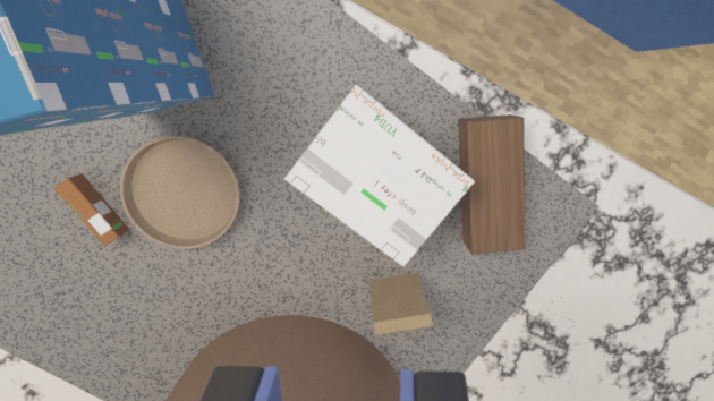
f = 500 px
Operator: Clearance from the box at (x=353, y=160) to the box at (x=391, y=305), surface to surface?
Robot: Approx. 3.5 centimeters.
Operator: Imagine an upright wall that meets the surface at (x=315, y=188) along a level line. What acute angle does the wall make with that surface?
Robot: Approx. 90 deg.
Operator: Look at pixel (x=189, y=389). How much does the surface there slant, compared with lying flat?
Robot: Approx. 89 deg.
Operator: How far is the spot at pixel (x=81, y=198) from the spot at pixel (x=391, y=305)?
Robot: Approx. 23.2 centimeters.
